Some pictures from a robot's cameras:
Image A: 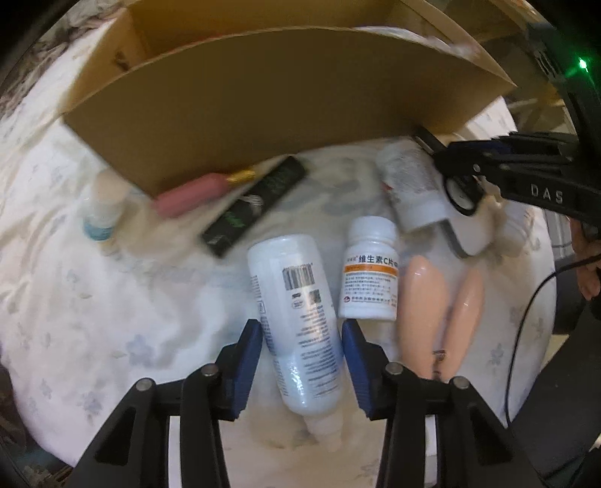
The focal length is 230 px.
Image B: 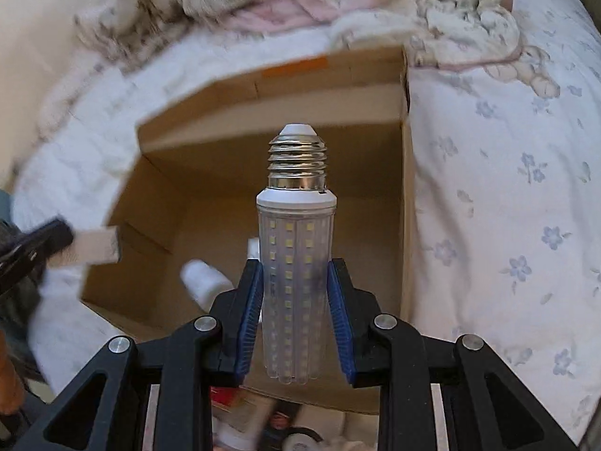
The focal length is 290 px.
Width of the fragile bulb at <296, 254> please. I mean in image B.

around 3.0 centimeters

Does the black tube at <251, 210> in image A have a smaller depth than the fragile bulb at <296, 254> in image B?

nope

